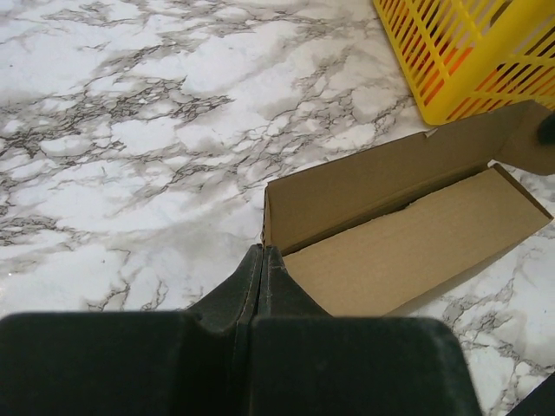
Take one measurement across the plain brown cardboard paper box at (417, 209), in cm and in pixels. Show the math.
Real size: about 8.1 cm
Opposite edges: (395, 141), (442, 284)
Apparent size = sqrt((442 - 395)^2 + (284 - 141)^2) = 151 px
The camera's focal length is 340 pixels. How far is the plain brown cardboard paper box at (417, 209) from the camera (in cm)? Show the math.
Distance = focal length * real size / apparent size = 340 * 8.1 / 151 = 18.2 cm
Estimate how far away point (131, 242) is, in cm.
27.5
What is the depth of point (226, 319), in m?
0.072
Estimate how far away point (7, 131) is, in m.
0.294
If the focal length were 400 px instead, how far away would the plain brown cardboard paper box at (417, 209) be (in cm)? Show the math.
Distance = focal length * real size / apparent size = 400 * 8.1 / 151 = 21.5 cm
